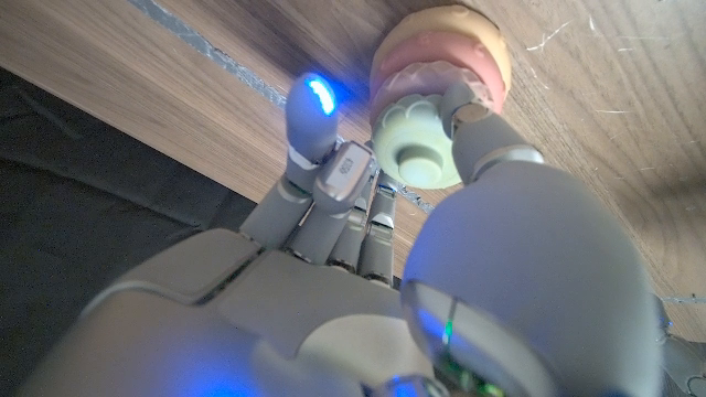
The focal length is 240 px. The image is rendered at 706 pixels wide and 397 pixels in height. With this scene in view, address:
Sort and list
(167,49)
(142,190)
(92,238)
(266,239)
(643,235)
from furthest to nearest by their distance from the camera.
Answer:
1. (142,190)
2. (92,238)
3. (643,235)
4. (167,49)
5. (266,239)

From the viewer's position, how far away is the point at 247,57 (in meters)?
0.199

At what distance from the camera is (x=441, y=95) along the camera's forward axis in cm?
12.0

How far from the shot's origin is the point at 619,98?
0.154 meters

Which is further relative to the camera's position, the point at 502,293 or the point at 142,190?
the point at 142,190

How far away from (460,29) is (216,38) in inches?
7.08

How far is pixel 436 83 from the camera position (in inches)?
4.71

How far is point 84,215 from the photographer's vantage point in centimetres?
33.5

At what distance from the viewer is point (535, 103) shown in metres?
0.169

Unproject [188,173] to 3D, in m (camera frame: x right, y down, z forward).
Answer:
(-0.278, -0.051, 0.403)

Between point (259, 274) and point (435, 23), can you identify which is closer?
point (259, 274)

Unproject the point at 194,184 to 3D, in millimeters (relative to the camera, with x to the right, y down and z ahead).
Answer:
(-269, -34, 406)

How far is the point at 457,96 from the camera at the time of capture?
10.1cm

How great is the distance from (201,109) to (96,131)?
0.750 feet

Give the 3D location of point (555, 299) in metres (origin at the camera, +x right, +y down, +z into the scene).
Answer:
(0.033, 0.014, 0.040)

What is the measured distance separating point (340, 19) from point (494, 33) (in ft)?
0.304

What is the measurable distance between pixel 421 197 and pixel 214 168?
0.311 m

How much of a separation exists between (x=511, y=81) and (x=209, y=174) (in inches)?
16.54

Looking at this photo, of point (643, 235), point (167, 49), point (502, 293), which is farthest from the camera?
point (643, 235)

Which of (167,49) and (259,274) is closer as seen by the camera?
(259,274)

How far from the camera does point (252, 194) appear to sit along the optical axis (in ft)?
1.387

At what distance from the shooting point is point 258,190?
1.316 ft

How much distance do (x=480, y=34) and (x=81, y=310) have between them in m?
0.505
